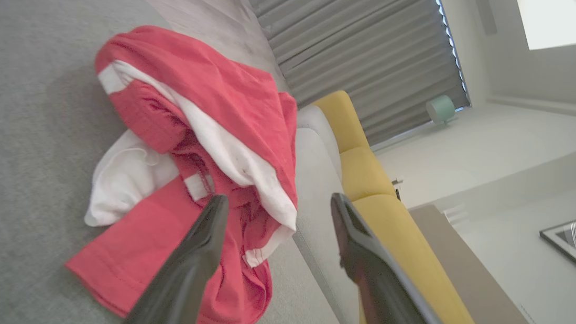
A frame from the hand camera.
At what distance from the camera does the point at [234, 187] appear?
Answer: ~205 mm
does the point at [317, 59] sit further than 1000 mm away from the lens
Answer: yes
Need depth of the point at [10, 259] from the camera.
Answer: ~103 mm
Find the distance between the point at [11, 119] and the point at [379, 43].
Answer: ~3794 mm
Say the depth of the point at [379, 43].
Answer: ~3372 mm
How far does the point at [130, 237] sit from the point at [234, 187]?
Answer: ~82 mm
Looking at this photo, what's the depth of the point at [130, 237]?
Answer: ~144 mm
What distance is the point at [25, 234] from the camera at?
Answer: ~113 mm
